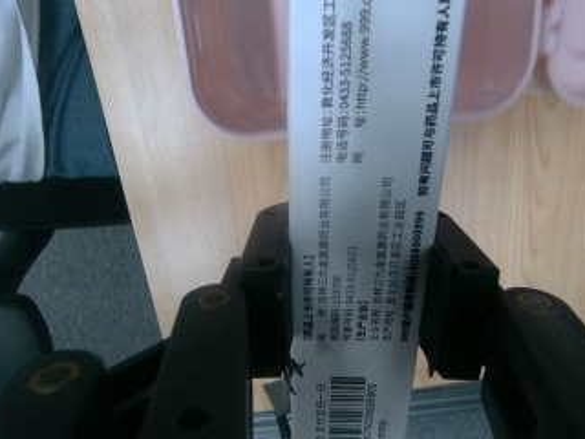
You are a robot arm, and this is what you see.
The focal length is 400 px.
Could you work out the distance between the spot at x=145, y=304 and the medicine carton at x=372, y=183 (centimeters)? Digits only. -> 106.0
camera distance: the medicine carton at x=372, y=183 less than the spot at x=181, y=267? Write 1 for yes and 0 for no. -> 1
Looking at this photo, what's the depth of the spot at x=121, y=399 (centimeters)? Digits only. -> 6.5
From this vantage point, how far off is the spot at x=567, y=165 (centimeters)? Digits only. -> 32.9
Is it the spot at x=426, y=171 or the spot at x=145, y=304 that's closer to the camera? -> spot at x=426, y=171
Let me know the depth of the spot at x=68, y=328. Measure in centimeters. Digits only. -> 104.8
